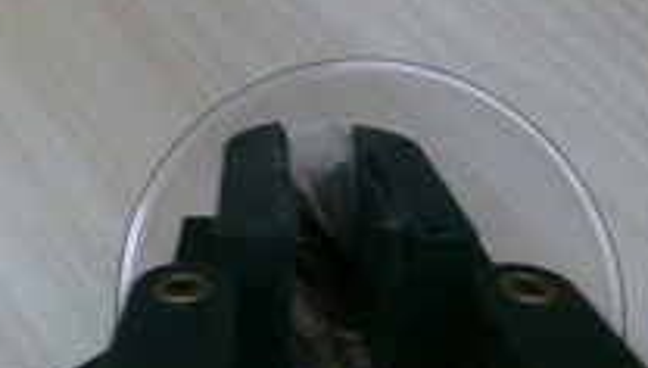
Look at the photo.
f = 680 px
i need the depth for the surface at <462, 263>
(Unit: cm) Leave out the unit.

8

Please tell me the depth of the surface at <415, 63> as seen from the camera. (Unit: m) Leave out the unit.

0.21

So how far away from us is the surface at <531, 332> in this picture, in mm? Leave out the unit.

68

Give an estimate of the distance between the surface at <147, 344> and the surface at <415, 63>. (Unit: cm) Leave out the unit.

16

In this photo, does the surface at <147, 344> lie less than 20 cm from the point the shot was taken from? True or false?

True

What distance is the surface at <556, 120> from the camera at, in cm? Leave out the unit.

21

